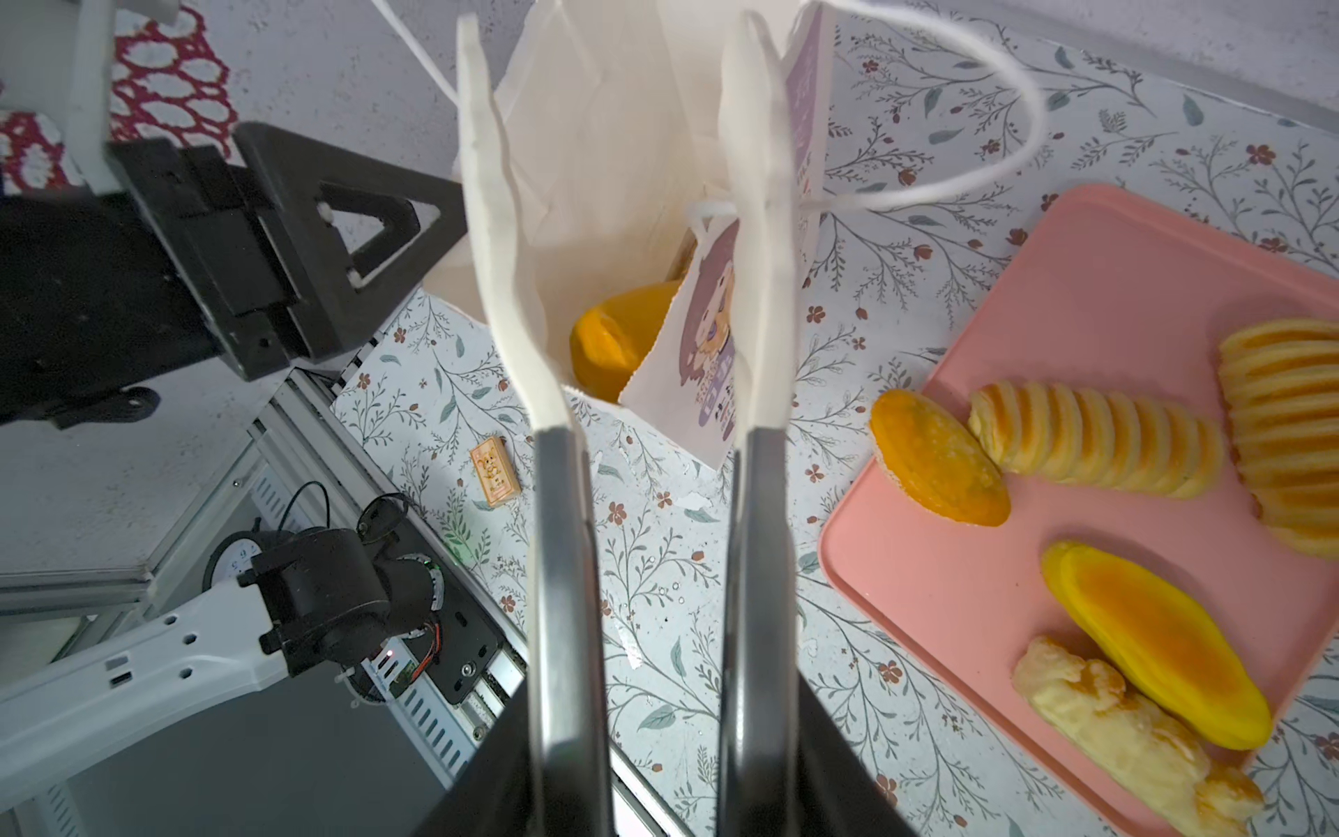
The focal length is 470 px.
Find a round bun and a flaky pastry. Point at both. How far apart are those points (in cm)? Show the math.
Round bun: at (939, 457), depth ≈ 32.4 cm
Flaky pastry: at (1130, 731), depth ≈ 26.5 cm
Difference across the image ≈ 15.8 cm
Depth difference = 32.4 - 26.5 = 5.9 cm
Distance = √(difference across the image² + depth difference²) = √(15.8² + 5.9²) = 16.9 cm
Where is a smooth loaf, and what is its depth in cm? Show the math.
Position in the image: (1160, 646)
Edge pixels: (1125, 675), (1200, 604)
Size in pixels = √((1200 - 1125)² + (675 - 604)²) = 103 px
Actual size ≈ 6.1 cm
Distance = focal length × actual size / size in pixels = 470 × 6.1 / 103 = 27.8 cm
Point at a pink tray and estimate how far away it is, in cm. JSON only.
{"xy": [1015, 290], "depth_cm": 38.7}
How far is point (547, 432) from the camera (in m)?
0.07
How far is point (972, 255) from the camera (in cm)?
40.7
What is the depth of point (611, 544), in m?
0.42
